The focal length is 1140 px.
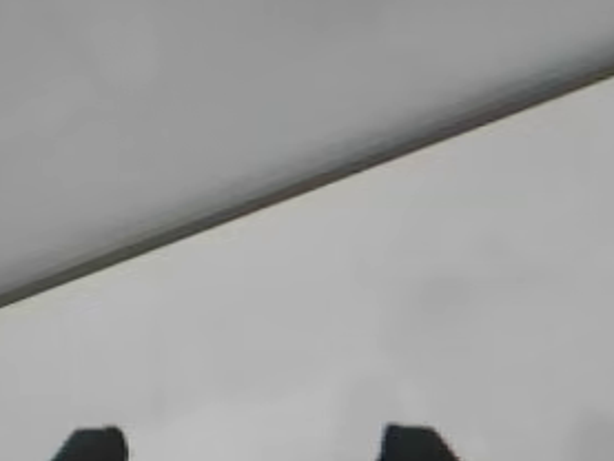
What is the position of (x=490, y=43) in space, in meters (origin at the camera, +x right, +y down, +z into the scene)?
(0.050, -0.051, 0.319)

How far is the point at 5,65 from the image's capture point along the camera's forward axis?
23.6cm

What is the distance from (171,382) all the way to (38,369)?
0.033 metres

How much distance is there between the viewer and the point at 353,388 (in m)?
0.283

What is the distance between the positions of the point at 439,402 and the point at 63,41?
12.5cm

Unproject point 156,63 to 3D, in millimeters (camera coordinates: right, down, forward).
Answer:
(-34, -38, 259)

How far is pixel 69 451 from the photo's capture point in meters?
0.112

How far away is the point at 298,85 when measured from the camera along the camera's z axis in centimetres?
29.2

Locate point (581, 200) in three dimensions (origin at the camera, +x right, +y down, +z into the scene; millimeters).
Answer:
(75, -8, 318)

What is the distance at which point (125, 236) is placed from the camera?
30.8 centimetres

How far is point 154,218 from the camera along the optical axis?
0.309m

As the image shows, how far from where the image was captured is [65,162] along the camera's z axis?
273 millimetres

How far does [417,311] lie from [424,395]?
23mm

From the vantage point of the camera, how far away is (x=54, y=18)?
0.231 metres

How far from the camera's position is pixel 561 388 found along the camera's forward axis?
0.287 metres

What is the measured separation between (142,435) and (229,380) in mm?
25

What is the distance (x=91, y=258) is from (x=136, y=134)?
4.7 centimetres
